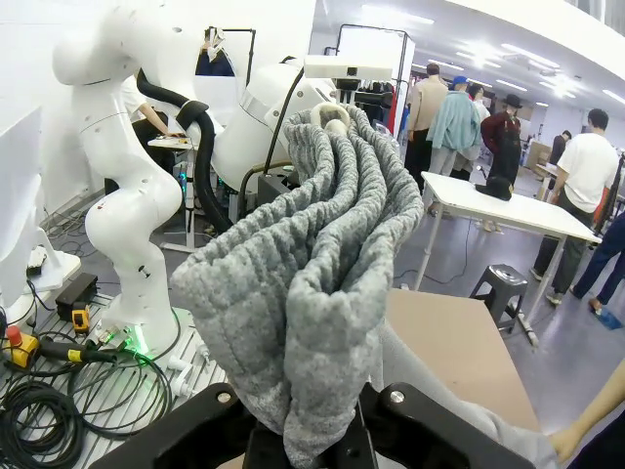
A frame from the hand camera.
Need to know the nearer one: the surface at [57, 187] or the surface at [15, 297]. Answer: surface at [15, 297]
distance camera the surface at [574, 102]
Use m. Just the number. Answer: 5.00
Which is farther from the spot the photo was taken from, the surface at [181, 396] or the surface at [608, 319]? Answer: surface at [608, 319]
